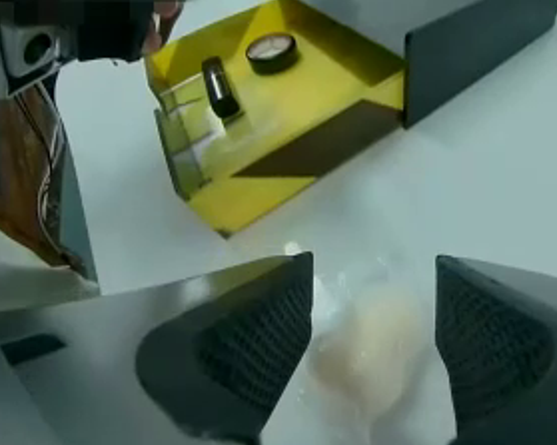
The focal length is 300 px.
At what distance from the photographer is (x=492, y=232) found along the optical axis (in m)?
0.148

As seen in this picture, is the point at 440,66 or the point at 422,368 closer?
the point at 422,368

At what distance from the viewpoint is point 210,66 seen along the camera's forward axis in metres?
0.255

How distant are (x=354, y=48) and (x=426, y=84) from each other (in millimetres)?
112

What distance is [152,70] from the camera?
24.7 centimetres

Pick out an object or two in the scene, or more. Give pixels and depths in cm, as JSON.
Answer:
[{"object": "box", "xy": [264, 134], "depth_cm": 22.9}, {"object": "round compact", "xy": [268, 52], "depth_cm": 24.9}, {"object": "black tube", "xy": [212, 88], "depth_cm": 23.8}]

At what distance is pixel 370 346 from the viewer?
0.494 feet

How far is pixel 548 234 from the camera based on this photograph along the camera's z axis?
0.441ft

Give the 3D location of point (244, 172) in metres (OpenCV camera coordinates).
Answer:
(-0.018, -0.025, 0.162)

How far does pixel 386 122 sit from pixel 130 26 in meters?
0.161

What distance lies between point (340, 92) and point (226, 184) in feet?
0.422

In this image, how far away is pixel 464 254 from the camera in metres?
0.150

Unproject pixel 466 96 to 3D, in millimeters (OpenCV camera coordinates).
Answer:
(147, -93, 191)

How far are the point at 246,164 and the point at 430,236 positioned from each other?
10.9cm

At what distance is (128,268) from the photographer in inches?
8.44

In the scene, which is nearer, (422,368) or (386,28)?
(422,368)

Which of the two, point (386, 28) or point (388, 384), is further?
point (386, 28)

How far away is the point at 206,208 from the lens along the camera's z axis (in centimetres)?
17.0
